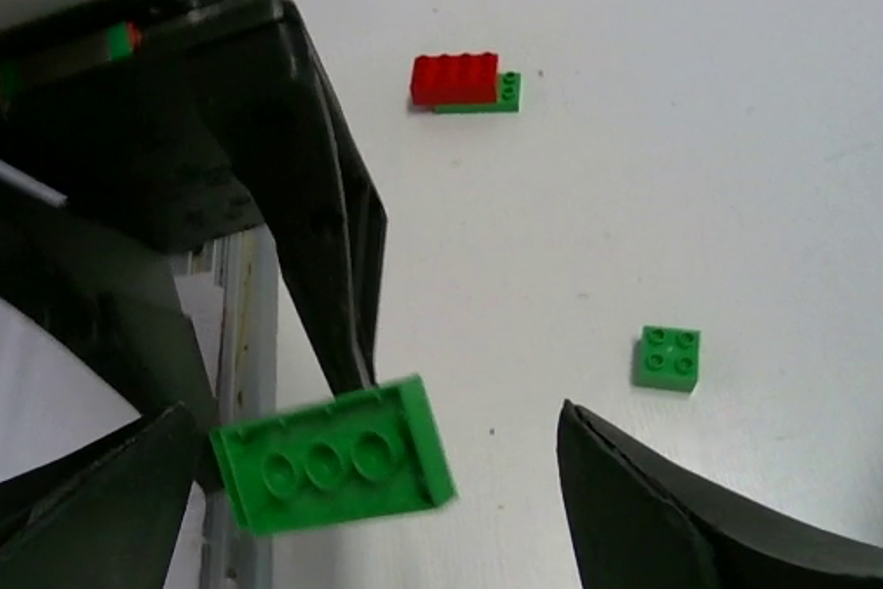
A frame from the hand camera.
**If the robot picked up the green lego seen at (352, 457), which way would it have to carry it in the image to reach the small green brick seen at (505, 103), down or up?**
up

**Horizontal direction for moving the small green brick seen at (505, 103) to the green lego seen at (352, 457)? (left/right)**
left

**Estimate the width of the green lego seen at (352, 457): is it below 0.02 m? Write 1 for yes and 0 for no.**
0

